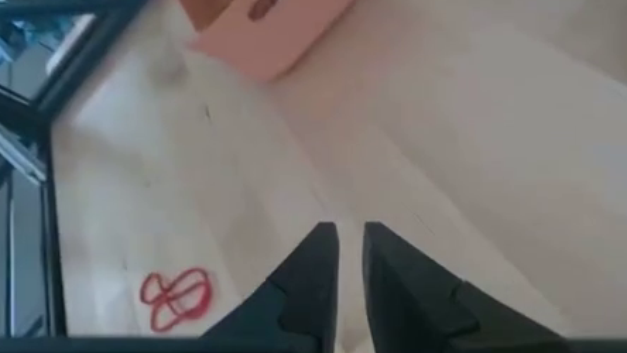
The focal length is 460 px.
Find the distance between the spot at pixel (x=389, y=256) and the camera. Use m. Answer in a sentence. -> The spot at pixel (x=389, y=256) has a depth from the camera of 0.088 meters.
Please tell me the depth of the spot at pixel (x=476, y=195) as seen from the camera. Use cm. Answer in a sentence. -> Along the camera's viewing axis, the spot at pixel (x=476, y=195) is 23.2 centimeters out.
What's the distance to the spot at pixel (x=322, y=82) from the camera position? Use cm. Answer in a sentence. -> In camera coordinates, the spot at pixel (x=322, y=82) has a depth of 33.3 centimeters.
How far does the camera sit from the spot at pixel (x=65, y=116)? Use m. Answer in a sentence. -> The spot at pixel (x=65, y=116) lies at roughly 0.618 meters from the camera.
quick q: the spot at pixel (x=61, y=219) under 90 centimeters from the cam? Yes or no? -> Yes.
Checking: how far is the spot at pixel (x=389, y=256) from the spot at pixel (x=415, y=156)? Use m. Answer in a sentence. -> The distance separating the spot at pixel (x=389, y=256) and the spot at pixel (x=415, y=156) is roughly 0.181 meters.
